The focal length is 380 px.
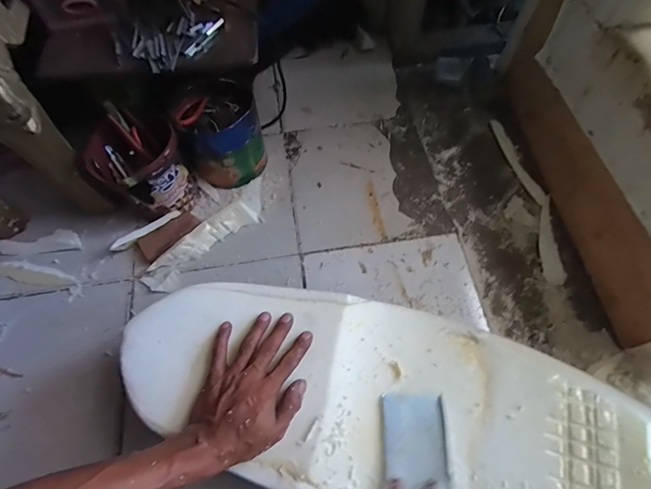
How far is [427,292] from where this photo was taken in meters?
0.65

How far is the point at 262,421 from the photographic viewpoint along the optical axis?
40.9 centimetres

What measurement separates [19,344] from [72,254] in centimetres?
16.4

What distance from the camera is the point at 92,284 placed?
657mm

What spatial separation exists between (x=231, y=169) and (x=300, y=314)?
0.33 m

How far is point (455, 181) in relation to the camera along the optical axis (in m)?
0.77

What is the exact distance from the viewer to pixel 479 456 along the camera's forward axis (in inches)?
17.31

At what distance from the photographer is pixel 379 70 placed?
0.90 meters

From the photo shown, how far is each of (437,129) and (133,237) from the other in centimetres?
66.2

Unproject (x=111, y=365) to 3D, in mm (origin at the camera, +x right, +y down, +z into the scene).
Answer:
(-336, 190, 590)

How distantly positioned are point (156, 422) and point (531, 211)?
27.96 inches

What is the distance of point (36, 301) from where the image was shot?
25.30 inches

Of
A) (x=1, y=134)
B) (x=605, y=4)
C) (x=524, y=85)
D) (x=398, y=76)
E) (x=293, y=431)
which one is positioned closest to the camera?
(x=293, y=431)

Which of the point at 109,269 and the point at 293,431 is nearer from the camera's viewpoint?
the point at 293,431

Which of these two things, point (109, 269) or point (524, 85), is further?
point (524, 85)

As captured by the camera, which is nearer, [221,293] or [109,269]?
[221,293]

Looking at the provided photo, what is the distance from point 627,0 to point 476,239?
16.14 inches

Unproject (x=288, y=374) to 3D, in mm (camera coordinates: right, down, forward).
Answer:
(-44, 155, 448)

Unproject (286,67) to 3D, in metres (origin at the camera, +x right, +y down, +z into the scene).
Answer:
(-0.092, -0.410, 0.872)

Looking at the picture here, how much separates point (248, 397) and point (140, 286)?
348 millimetres

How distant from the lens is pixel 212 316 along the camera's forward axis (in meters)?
0.50

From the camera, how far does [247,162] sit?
70.1cm

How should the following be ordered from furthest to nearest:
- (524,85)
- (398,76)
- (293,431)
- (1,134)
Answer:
(398,76) → (524,85) → (1,134) → (293,431)
